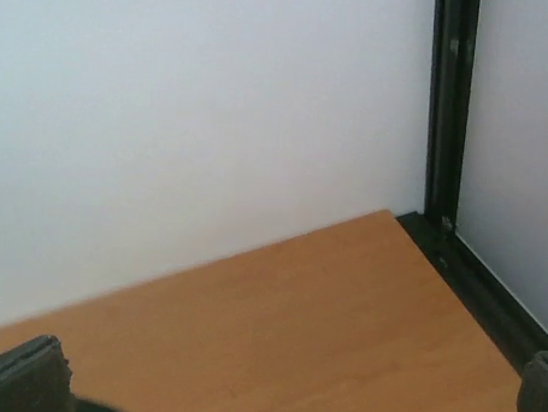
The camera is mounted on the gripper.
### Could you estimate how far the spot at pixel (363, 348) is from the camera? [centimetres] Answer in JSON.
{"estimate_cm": 40.1}

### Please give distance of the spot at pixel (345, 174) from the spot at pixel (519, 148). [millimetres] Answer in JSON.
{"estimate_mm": 179}

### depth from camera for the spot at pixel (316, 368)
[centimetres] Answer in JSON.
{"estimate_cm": 39.3}

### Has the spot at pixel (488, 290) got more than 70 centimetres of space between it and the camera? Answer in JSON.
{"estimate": false}

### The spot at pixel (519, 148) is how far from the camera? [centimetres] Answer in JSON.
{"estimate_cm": 41.2}

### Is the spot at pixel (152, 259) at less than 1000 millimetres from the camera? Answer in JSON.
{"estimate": true}

